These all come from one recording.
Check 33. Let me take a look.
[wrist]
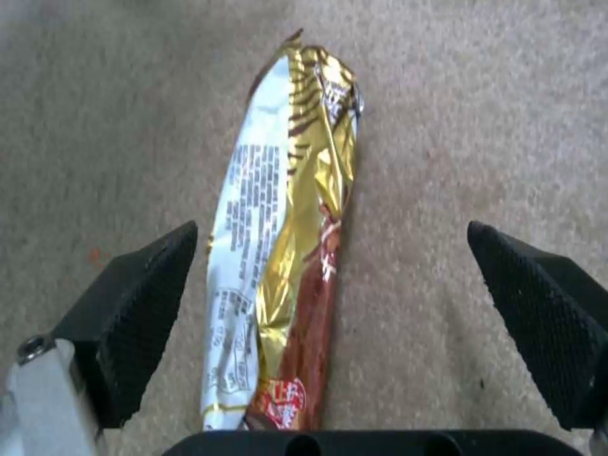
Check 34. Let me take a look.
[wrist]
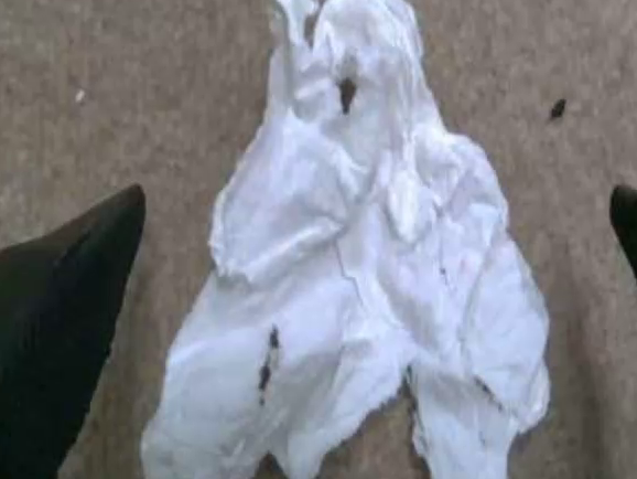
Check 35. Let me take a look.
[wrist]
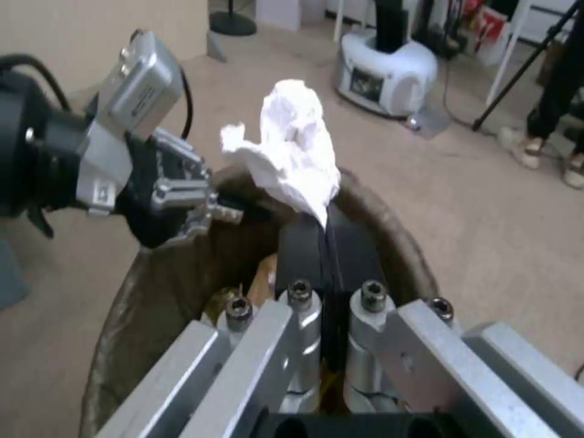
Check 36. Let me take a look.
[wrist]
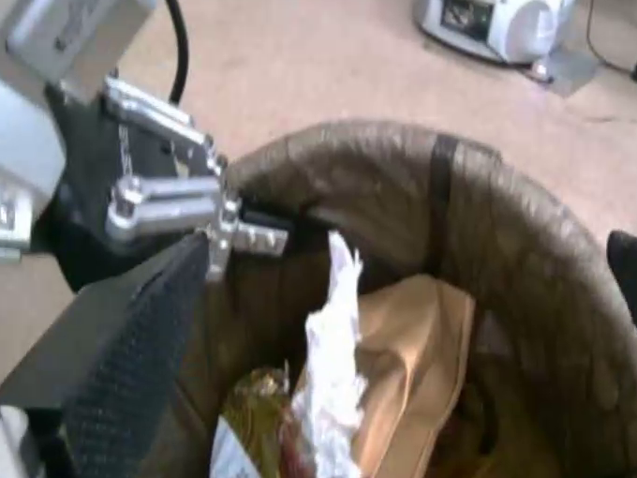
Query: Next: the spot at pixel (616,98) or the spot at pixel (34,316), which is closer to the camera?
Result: spot at pixel (34,316)
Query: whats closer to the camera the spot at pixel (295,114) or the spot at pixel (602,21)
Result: spot at pixel (295,114)
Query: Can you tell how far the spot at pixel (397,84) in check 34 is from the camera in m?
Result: 0.121
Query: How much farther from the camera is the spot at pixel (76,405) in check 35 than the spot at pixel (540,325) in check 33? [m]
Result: 0.477
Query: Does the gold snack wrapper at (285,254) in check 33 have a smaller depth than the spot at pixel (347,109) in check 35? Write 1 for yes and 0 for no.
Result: 1
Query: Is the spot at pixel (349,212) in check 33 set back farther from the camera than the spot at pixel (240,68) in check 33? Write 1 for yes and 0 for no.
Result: 0
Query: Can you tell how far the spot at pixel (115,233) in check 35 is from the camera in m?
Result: 0.851
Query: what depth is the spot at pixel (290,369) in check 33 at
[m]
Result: 0.127
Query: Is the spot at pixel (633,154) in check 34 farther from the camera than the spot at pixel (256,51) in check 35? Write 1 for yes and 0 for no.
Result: 0
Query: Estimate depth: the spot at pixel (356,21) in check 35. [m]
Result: 2.535
